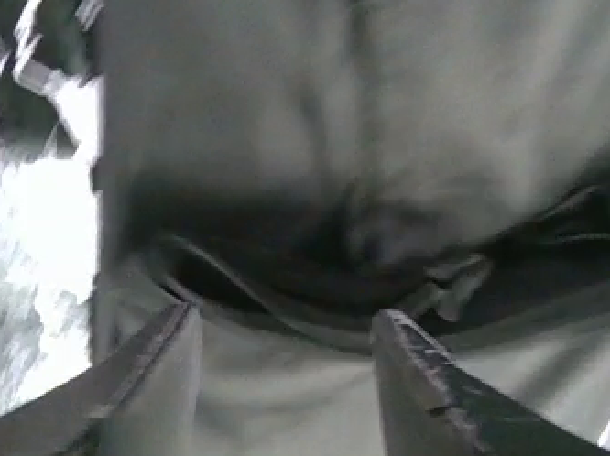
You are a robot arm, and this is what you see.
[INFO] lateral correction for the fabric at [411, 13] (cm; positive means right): 3.1
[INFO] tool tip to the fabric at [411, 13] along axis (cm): 7.7
